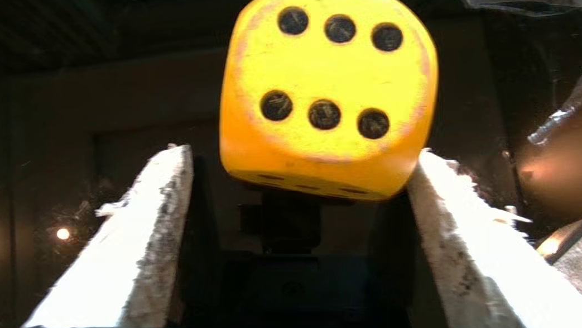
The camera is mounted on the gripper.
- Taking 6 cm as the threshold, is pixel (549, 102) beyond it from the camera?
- yes
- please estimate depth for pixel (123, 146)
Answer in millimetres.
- 133 mm
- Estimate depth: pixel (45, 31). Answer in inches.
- 5.7 in
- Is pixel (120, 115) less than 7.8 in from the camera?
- yes
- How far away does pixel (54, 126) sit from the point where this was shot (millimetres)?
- 134 mm
